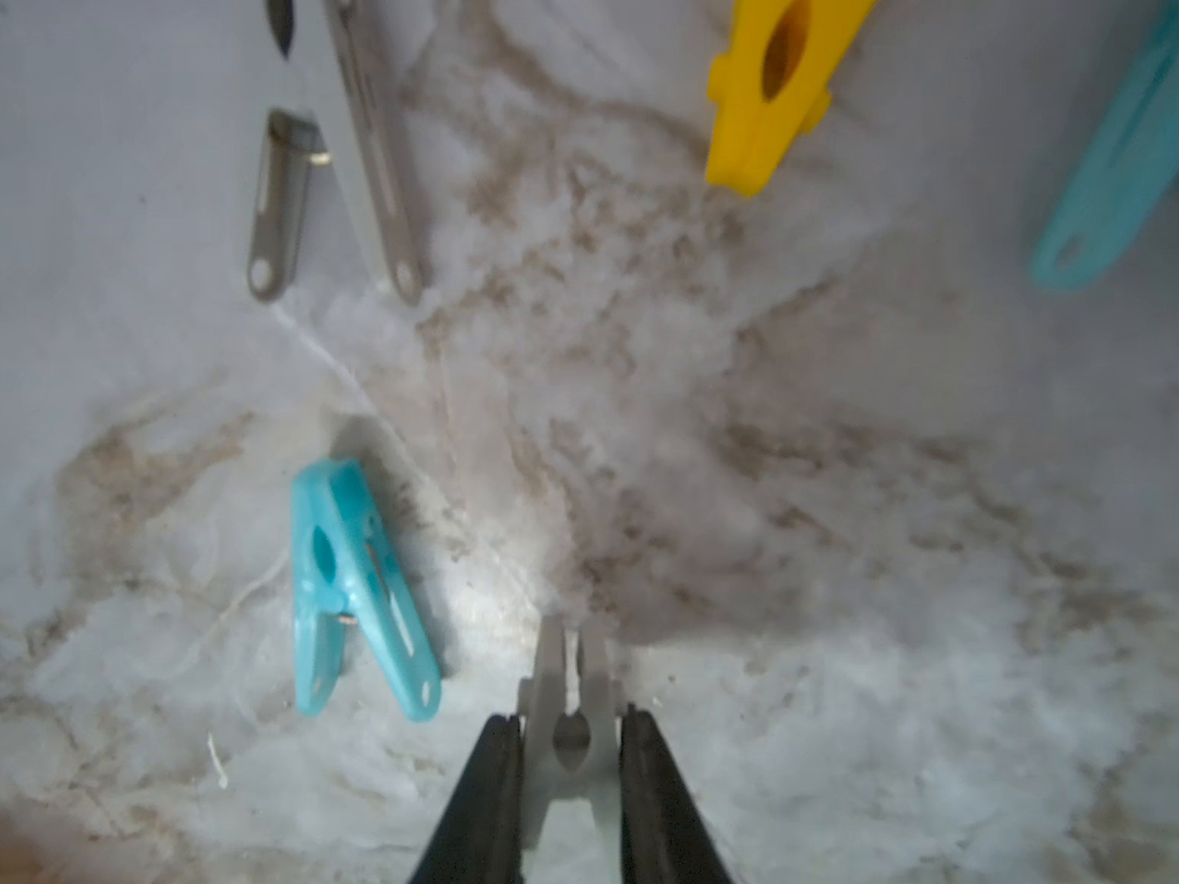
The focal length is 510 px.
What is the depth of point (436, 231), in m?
0.09
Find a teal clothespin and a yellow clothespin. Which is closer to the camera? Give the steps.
Teal clothespin: at (353, 590), depth ≈ 10.0 cm
Yellow clothespin: at (791, 39), depth ≈ 6.9 cm
Comparison: 6.9 < 10.0
Answer: yellow clothespin
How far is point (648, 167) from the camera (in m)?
0.08
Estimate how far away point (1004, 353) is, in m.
0.09
